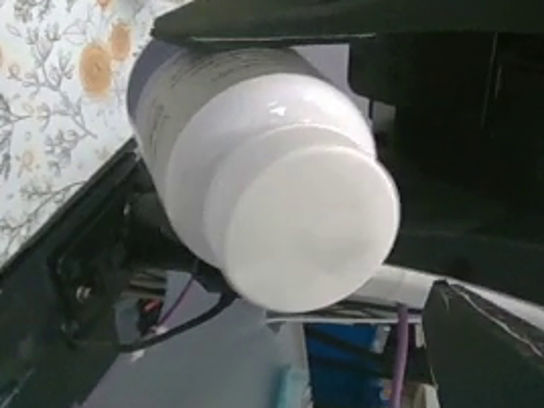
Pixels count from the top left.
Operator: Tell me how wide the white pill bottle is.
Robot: 4.8 centimetres
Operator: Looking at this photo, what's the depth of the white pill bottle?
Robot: 15.5 centimetres
